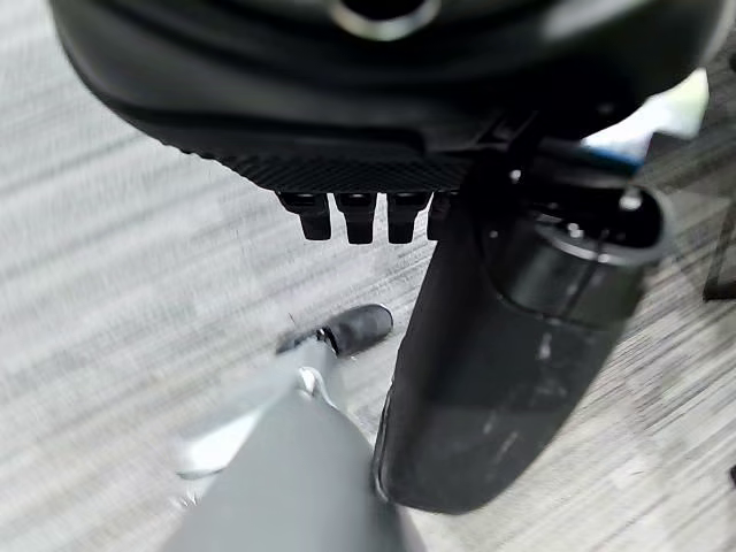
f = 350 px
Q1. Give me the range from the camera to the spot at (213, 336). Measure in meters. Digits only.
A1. 0.545

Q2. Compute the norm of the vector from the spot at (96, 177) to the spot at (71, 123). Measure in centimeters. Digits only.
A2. 8.9

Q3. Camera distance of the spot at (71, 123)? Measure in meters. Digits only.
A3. 0.523

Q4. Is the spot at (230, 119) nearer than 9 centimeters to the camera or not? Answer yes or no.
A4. yes

